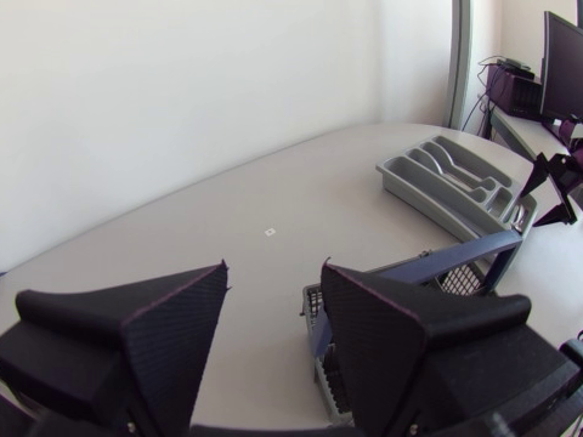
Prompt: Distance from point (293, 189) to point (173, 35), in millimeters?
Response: Approximately 449 mm.

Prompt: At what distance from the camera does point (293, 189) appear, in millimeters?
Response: Approximately 629 mm.

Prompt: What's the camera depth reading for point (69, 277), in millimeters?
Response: Approximately 456 mm.

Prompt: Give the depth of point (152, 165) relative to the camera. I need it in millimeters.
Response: Approximately 601 mm.

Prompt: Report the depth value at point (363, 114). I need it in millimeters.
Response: Approximately 896 mm.

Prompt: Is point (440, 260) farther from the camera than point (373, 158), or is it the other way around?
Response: Point (373, 158).

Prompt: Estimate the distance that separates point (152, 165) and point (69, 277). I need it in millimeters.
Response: Approximately 339 mm.

